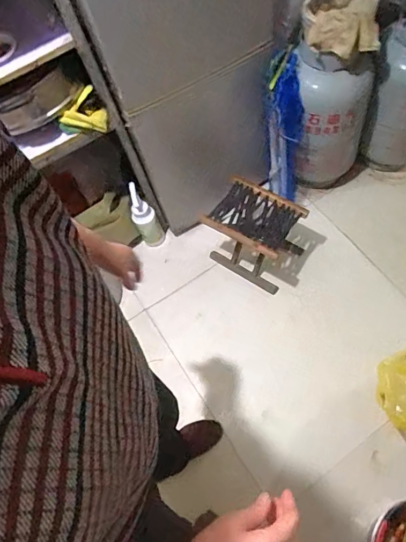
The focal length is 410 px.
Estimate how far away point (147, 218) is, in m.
1.486
